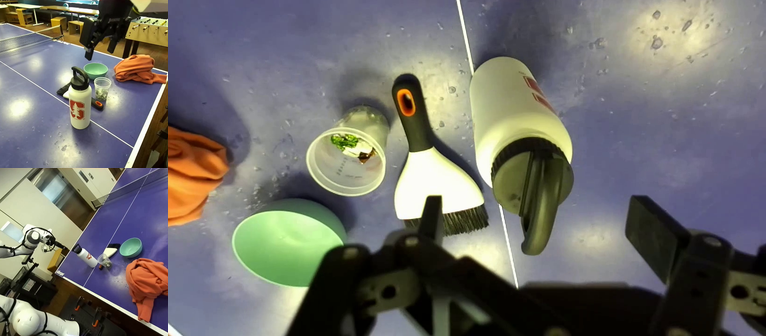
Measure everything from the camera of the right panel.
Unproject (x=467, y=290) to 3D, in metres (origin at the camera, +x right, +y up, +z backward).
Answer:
(0.000, -0.030, -0.085)

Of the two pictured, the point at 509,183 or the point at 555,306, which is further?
the point at 509,183

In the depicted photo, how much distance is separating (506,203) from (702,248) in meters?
0.184

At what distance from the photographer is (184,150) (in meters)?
0.472

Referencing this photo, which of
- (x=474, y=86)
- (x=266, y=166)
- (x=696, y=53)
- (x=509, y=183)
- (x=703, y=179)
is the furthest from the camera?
(x=703, y=179)

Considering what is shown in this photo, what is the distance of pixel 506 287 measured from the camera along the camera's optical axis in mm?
86

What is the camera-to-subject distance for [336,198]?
1.896 feet

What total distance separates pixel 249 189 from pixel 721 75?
29.23 inches

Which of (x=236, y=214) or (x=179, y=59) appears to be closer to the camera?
(x=179, y=59)

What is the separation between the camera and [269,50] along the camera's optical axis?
0.448 m

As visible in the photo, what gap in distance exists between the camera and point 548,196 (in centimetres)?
23.4

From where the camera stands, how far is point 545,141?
27.5cm

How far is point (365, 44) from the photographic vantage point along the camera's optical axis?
44.9 cm

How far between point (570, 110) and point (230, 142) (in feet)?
1.680

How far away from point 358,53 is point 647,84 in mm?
406

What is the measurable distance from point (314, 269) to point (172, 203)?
0.764 feet

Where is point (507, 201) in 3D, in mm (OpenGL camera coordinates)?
(32, -28, -289)

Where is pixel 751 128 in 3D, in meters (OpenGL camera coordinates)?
(0.444, 0.063, -0.540)

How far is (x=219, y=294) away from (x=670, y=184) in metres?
0.887

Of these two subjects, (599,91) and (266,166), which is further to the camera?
(266,166)

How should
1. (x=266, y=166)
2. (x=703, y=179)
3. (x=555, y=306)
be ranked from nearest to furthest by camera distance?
(x=555, y=306) < (x=266, y=166) < (x=703, y=179)

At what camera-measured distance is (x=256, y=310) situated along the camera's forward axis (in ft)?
2.370

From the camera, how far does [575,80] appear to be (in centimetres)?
48.6
